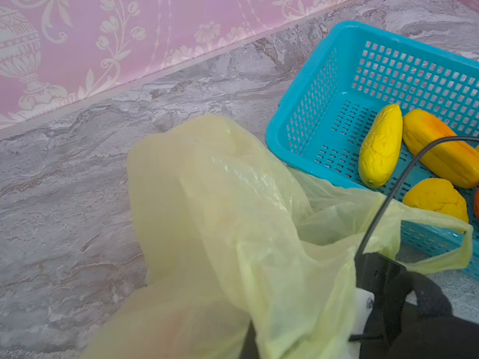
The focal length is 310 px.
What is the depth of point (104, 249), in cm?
36.6
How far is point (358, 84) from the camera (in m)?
0.509
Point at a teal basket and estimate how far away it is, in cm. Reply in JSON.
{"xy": [368, 68], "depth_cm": 48.8}
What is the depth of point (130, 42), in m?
0.501
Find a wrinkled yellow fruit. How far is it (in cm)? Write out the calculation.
Pixel: (380, 147)
Edges: (363, 142), (400, 149)
Size in pixels = sqrt((400 - 363)^2 + (149 - 142)^2) = 38 px
True size ≈ 4.8 cm
Depth = focal length * true size / size in pixels = 310 * 4.8 / 38 = 39.2 cm
